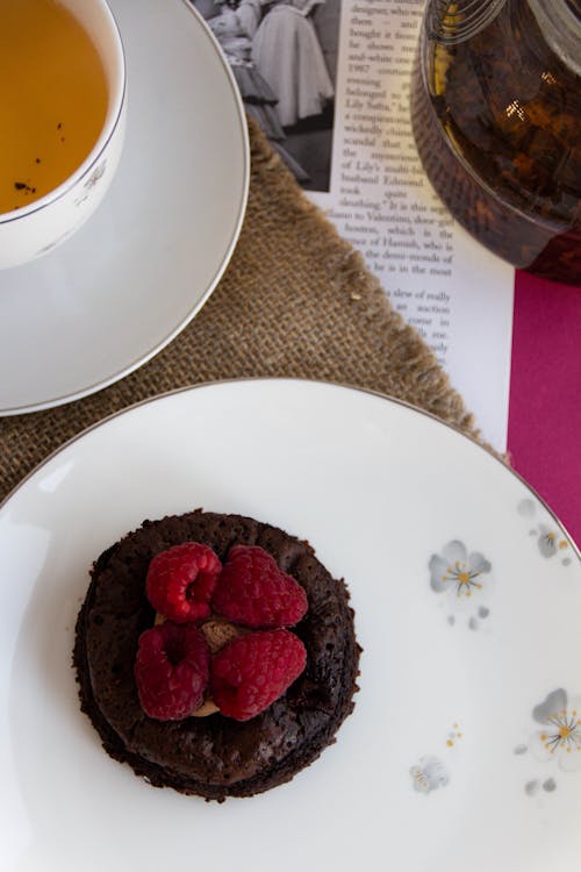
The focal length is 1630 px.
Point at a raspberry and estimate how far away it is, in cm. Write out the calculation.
Location: (256, 672)
Edges: (216, 703), (298, 637)
Span in pixels = √((298 - 216)² + (703 - 637)²) = 105 px
Physical span ≈ 2.6 cm
Distance = focal length · physical span / span in pixels = 1630 · 2.6 / 105 = 40.4 cm
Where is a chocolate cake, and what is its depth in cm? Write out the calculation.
Location: (215, 735)
Edges: (87, 598), (334, 735)
Span in pixels = √((334 - 87)² + (735 - 598)²) = 282 px
Physical span ≈ 7.4 cm
Distance = focal length · physical span / span in pixels = 1630 · 7.4 / 282 = 42.8 cm
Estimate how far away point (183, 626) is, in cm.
41.1
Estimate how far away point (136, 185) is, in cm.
44.1
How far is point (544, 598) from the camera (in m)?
0.45
